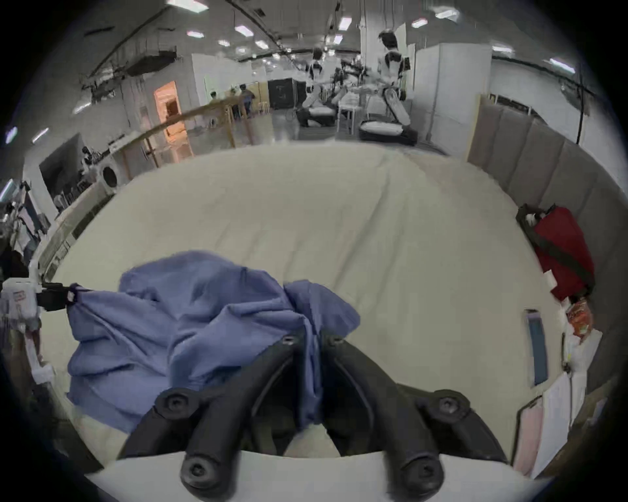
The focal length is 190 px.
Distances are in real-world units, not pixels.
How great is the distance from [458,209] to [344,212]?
0.297m

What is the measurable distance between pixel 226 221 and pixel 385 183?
389 mm

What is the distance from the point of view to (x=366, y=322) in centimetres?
20.5

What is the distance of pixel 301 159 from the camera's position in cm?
56.3

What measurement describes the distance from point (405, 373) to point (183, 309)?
26.0 centimetres

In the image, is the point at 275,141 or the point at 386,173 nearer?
the point at 386,173

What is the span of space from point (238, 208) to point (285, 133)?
10.517 feet

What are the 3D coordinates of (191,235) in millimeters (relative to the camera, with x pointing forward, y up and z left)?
(323, 32, 248)

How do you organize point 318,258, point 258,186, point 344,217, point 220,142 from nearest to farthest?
point 318,258 → point 344,217 → point 258,186 → point 220,142

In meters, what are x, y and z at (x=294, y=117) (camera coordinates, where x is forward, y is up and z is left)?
(2.986, 2.597, 0.374)

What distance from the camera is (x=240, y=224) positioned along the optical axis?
0.337m

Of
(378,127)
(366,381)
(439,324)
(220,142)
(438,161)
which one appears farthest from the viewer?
(220,142)

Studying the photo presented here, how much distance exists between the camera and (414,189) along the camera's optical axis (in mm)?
416

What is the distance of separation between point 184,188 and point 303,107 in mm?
3316

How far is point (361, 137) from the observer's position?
1.940 metres

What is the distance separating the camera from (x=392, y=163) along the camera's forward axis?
1.776ft

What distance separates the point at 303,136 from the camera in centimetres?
261.0

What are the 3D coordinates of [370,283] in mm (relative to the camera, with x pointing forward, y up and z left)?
(241, -44, -77)

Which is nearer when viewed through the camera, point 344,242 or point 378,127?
point 344,242

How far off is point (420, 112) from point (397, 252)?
352.6 centimetres

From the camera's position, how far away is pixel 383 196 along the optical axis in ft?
1.275

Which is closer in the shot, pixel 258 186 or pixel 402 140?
pixel 258 186

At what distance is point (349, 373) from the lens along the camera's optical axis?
0.068m
